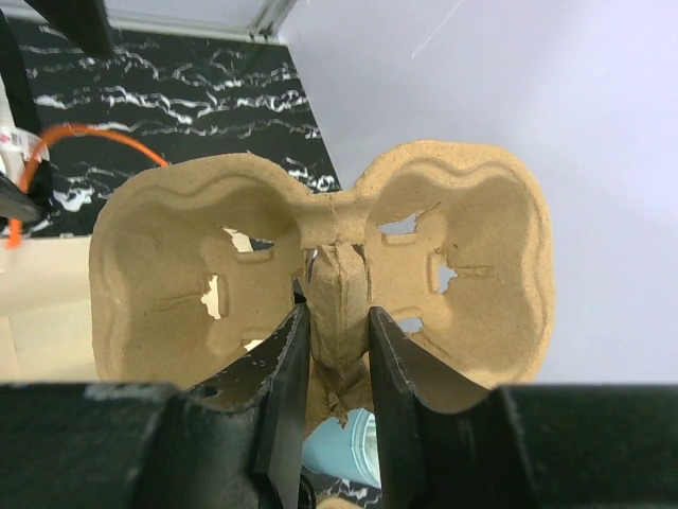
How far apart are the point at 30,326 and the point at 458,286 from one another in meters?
0.45

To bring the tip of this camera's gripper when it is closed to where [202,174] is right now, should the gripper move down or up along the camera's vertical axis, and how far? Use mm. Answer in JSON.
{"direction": "up", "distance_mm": 49}

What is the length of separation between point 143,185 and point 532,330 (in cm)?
16.8

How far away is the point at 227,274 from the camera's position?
186mm

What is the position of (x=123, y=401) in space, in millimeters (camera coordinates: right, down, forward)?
(-18, 11, 33)

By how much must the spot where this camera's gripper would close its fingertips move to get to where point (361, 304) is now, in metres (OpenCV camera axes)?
(0.008, -0.005, -0.018)

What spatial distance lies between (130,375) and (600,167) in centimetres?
47.9

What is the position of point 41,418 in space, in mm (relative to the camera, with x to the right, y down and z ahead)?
(-24, 13, 32)

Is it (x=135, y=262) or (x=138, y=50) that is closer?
(x=135, y=262)

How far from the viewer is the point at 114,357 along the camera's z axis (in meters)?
0.16

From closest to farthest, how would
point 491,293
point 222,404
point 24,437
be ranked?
point 24,437
point 222,404
point 491,293

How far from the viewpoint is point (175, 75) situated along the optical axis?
60.7 cm

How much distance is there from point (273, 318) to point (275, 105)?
60.3 cm

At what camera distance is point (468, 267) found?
194mm

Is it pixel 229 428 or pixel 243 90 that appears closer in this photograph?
pixel 229 428

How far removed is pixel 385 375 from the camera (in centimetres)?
9.3

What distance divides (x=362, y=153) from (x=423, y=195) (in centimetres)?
55.4

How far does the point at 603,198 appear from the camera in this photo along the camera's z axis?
44.7 centimetres

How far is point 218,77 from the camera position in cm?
65.1

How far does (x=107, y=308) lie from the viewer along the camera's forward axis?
16.2 cm

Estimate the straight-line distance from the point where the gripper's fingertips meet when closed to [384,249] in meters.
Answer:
0.05

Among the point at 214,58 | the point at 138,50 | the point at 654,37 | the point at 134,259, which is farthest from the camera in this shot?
the point at 214,58

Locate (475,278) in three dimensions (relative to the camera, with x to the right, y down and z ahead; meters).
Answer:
(0.061, 0.009, 0.193)

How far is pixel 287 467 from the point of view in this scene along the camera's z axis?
86mm

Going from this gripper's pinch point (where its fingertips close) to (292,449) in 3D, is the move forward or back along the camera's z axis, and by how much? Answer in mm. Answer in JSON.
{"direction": "back", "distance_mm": 54}

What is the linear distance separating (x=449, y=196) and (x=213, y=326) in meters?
0.12

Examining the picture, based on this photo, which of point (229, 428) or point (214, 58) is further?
point (214, 58)
